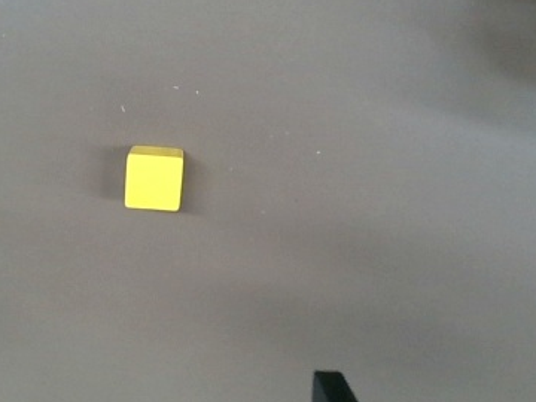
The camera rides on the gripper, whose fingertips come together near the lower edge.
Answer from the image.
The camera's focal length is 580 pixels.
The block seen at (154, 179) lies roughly 357mm from the fingertips.
